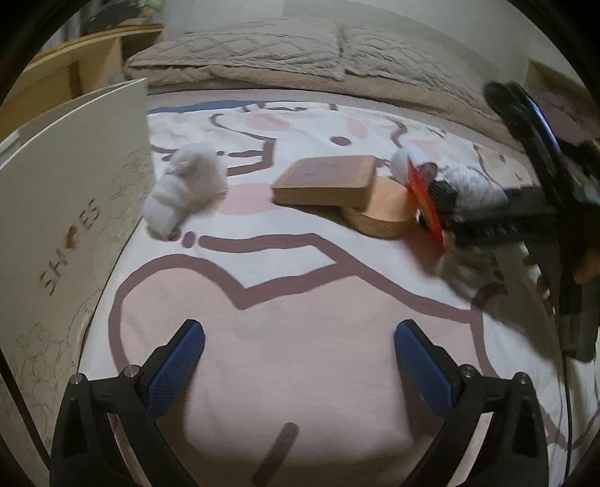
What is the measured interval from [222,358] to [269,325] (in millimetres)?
29

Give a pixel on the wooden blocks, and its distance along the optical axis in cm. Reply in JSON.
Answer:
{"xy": [326, 182], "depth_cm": 15.3}

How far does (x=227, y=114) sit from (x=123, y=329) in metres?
0.311

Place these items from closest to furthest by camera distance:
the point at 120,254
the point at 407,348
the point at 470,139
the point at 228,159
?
the point at 407,348 → the point at 120,254 → the point at 228,159 → the point at 470,139

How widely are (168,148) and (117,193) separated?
14.6 cm

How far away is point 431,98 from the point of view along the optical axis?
513mm

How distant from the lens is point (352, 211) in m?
0.155

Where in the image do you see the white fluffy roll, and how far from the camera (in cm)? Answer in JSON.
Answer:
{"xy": [184, 187], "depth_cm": 14.0}

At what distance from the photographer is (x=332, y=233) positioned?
0.154 m

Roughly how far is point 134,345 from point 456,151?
432 mm

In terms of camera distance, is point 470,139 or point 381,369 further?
point 470,139

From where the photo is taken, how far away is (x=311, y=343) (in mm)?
106

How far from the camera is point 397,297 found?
12.4cm

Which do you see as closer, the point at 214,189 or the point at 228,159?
the point at 214,189

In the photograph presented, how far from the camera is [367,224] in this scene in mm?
153

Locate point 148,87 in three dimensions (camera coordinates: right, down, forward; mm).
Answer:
(-468, -531, 455)

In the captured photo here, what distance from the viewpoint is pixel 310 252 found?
14.2 cm

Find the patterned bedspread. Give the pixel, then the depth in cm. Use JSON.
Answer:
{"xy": [300, 337], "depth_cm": 10.7}

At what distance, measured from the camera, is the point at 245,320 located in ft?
0.365

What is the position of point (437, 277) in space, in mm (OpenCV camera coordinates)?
(95, 14, 136)
